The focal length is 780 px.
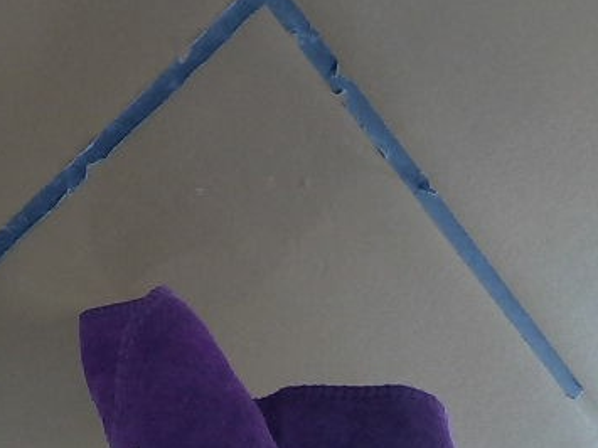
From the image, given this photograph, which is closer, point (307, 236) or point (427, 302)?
point (307, 236)

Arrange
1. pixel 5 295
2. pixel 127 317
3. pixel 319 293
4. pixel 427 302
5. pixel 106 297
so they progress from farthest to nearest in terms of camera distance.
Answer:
pixel 427 302
pixel 319 293
pixel 106 297
pixel 5 295
pixel 127 317

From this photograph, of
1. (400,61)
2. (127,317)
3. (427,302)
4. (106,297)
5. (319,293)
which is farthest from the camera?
(427,302)

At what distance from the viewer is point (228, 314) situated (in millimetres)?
366

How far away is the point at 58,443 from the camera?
34.9cm

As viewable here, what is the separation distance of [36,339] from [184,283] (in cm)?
6.9

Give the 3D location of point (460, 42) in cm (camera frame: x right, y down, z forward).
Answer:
(7.4, -8.4, 37.2)

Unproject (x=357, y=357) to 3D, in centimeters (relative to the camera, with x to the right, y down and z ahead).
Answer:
(3.0, 6.9, 41.0)

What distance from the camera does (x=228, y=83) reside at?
12.89 inches

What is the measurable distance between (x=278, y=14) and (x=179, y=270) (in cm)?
11.9

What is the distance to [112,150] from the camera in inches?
12.39

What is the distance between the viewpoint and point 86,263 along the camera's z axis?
326 millimetres

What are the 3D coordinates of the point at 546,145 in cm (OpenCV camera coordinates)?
(12.6, -4.0, 41.7)

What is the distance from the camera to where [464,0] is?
365 millimetres

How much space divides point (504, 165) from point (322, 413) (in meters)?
0.20

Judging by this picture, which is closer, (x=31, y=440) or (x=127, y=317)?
(x=127, y=317)

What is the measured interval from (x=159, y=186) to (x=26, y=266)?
0.212 ft

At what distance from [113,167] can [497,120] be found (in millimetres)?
193

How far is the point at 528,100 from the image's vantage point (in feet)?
1.32

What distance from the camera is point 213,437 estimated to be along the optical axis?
217 millimetres

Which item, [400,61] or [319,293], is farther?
[319,293]

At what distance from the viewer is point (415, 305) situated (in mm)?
415

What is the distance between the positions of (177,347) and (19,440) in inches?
5.76
